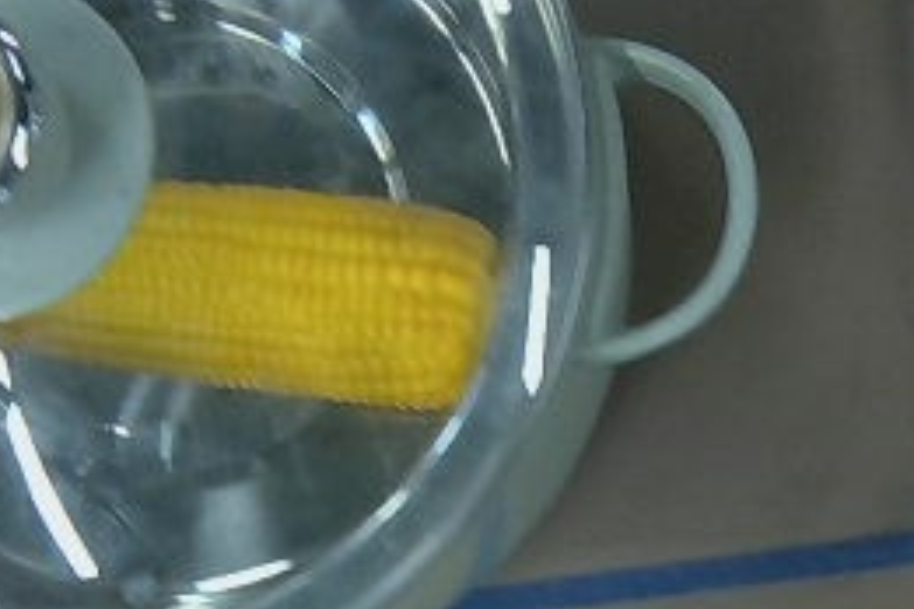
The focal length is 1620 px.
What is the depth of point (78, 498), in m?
0.424
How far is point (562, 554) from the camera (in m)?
0.479
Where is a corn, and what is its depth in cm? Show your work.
Position in the image: (239, 288)
Endpoints: (207, 380), (232, 186)
Apparent size = √((232 − 207)² + (380 − 186)²) = 196 px
Real size ≈ 4.8 cm
Distance from the camera = focal length × real size / apparent size = 1620 × 4.8 / 196 = 39.7 cm
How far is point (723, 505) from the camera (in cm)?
47.8
